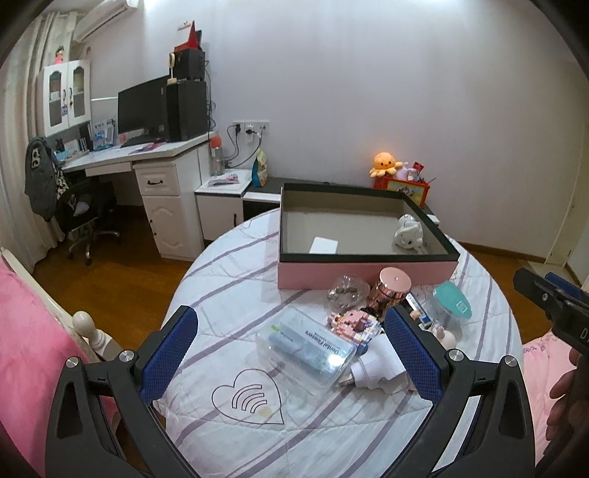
excess range of the spot at (190, 244) relative to the spot at (339, 314) - 103.9 cm.
closest between the spot at (294, 114) and the spot at (331, 206) - The spot at (331, 206).
distance between the spot at (119, 97) and the spot at (339, 314) - 195.0 cm.
